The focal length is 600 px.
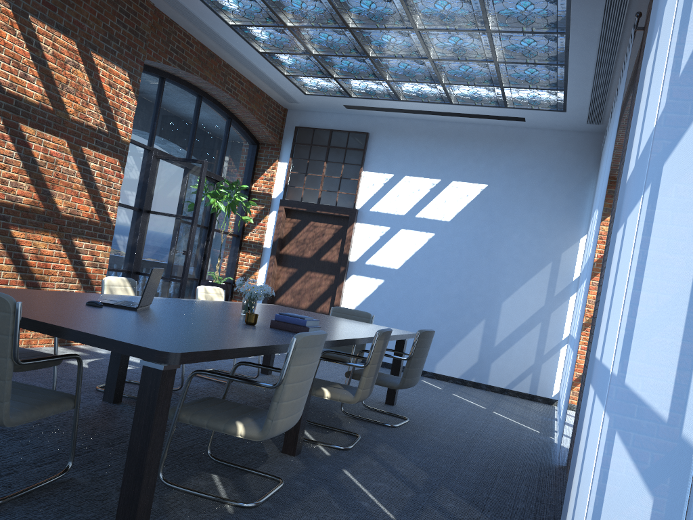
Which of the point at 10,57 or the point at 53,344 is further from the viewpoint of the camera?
the point at 53,344

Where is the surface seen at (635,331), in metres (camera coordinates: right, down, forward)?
(0.78, 0.13, 1.62)

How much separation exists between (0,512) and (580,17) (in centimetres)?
581

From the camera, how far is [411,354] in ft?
17.6

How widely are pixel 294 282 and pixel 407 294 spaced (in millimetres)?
1994

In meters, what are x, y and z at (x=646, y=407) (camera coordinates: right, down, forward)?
(0.62, 0.25, 1.23)

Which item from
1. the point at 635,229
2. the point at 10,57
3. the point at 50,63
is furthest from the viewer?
the point at 50,63

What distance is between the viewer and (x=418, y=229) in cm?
949

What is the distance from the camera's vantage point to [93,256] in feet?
22.0

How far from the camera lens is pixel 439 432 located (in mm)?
5576

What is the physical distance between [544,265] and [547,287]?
0.33 m

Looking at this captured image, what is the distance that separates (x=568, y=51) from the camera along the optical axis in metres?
6.28

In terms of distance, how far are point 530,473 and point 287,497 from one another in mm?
2273

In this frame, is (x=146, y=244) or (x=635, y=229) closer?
(x=635, y=229)

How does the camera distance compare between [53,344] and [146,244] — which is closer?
[53,344]

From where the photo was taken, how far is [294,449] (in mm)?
4034

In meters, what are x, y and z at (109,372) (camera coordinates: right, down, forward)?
(-1.81, 0.67, 4.57)

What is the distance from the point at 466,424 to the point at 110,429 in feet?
11.9

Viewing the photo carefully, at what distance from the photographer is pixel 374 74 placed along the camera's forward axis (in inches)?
314

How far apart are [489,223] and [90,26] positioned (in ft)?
19.4

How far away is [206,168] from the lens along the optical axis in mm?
7805

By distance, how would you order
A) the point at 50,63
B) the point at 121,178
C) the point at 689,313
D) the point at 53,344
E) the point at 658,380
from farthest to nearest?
the point at 121,178 > the point at 53,344 > the point at 50,63 > the point at 658,380 > the point at 689,313

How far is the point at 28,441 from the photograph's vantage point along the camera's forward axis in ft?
11.2
